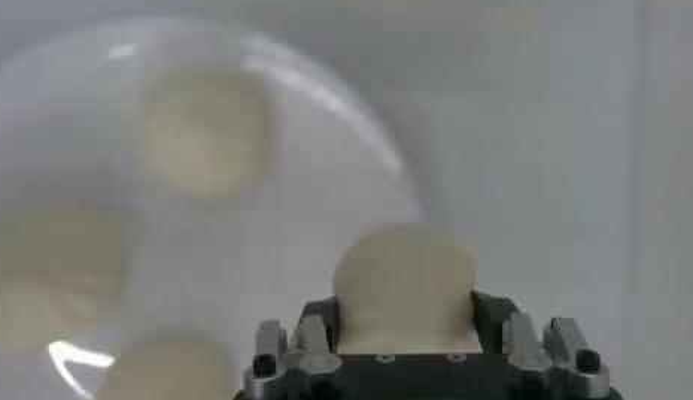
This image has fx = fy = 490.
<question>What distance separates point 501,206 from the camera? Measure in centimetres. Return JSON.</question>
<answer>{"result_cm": 40.1}</answer>
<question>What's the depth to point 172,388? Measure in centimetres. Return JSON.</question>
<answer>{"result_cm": 33.0}</answer>
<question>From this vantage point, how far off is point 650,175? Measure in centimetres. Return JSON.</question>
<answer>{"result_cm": 42.9}</answer>
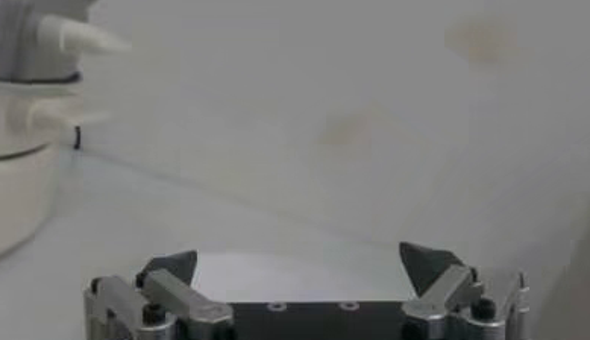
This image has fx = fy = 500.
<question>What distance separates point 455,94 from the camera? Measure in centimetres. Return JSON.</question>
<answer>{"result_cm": 70.1}</answer>
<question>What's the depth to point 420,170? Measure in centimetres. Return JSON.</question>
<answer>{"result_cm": 72.5}</answer>
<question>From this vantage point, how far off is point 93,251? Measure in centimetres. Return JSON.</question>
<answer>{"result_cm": 46.2}</answer>
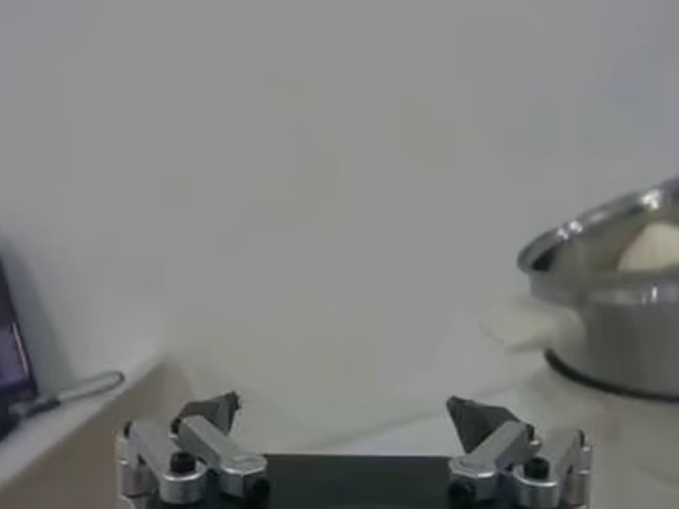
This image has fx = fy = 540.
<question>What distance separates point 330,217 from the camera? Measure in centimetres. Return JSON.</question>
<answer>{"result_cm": 72.6}</answer>
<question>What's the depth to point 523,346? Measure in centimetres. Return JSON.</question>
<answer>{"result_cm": 31.4}</answer>
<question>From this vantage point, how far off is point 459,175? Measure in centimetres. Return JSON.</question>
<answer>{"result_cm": 70.0}</answer>
